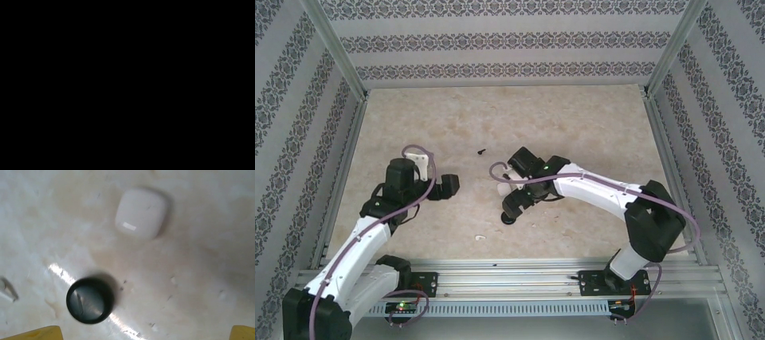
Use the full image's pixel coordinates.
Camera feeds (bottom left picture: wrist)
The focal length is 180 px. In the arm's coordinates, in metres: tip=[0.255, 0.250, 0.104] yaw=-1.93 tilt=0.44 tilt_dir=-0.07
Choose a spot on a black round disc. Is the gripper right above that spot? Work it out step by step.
Black round disc: at (89, 299)
Spot straight below the gripper: (157, 297)
Gap right in the picture ~ -0.067 m
Gap up in the picture ~ 0.000 m
Picture right, in the arm's axes = (cos(yaw), sin(yaw)) = (cos(-1.93), sin(-1.93)) = (-0.352, -0.936)
Picture up, in the arm's axes = (-sin(yaw), cos(yaw)) = (0.936, -0.352)
Move = gap right * picture right + gap up * picture up = -0.067 * (-0.352, -0.936) + 0.000 * (0.936, -0.352) = (0.024, 0.063) m
Target = tip + move = (0.255, 0.250) + (0.024, 0.063) = (0.279, 0.313) m
Distance to move = sqrt(0.024**2 + 0.063**2) = 0.067 m
Lined up (within 0.02 m)? 0.067 >= 0.02, so no
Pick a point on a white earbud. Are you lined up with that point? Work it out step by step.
White earbud: at (7, 289)
Spot straight below the gripper: (157, 297)
Gap right in the picture ~ -0.177 m
Gap up in the picture ~ 0.006 m
Picture right, in the arm's axes = (cos(yaw), sin(yaw)) = (cos(-1.93), sin(-1.93)) = (-0.352, -0.936)
Picture up, in the arm's axes = (-sin(yaw), cos(yaw)) = (0.936, -0.352)
Move = gap right * picture right + gap up * picture up = -0.177 * (-0.352, -0.936) + 0.006 * (0.936, -0.352) = (0.068, 0.164) m
Target = tip + move = (0.255, 0.250) + (0.068, 0.164) = (0.323, 0.414) m
Distance to move = sqrt(0.068**2 + 0.164**2) = 0.178 m
Lined up (within 0.02 m)? 0.178 >= 0.02, so no
